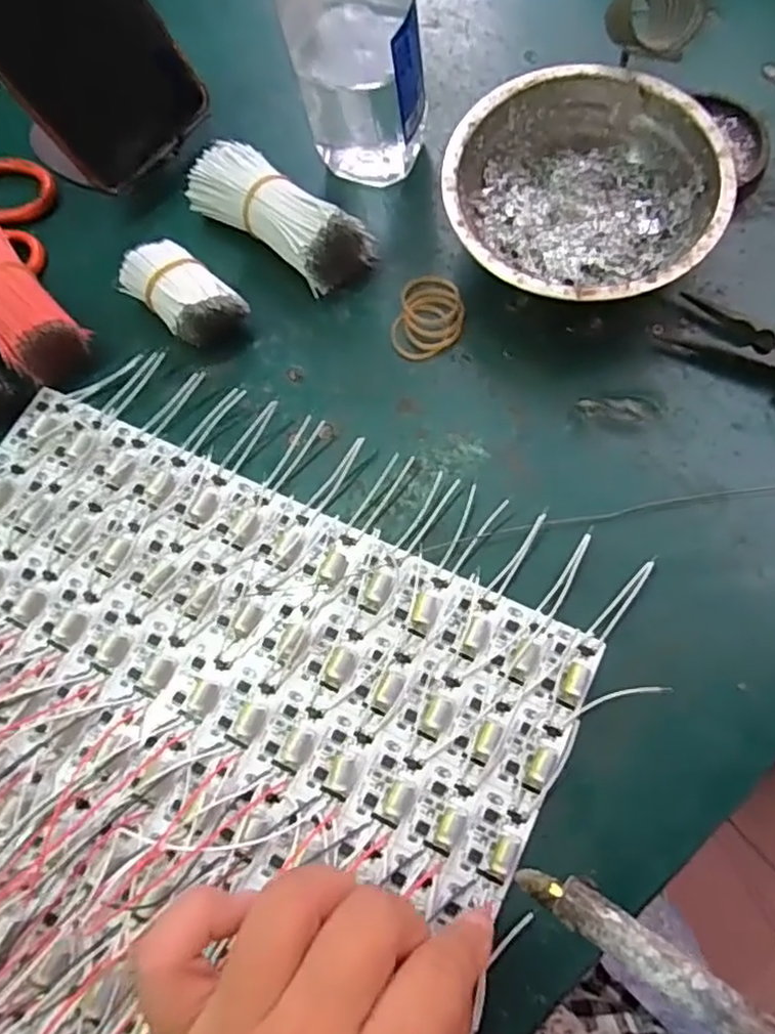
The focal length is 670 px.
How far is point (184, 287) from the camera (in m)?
0.300
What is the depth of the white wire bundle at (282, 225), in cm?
32.3
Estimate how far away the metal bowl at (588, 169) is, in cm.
31.7
